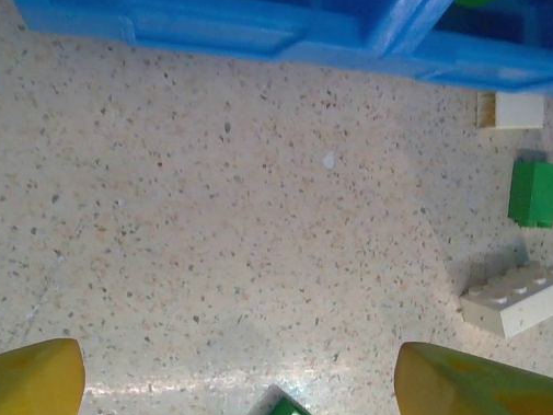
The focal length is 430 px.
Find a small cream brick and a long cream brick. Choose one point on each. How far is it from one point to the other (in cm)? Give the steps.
Small cream brick: at (513, 110), depth ~ 26.2 cm
Long cream brick: at (519, 301), depth ~ 25.4 cm
Offset across the image ~ 11.7 cm
Depth offset = 26.2 - 25.4 = 0.8 cm
Distance = sqrt(offset across the image**2 + depth offset**2) = sqrt(11.7**2 + 0.8**2) = 11.7 cm
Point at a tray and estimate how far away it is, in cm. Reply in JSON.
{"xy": [211, 0], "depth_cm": 16.7}
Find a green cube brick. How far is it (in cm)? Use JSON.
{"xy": [539, 192], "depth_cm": 27.3}
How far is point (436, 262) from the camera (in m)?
0.274
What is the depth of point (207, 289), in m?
0.233
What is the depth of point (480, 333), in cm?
28.8
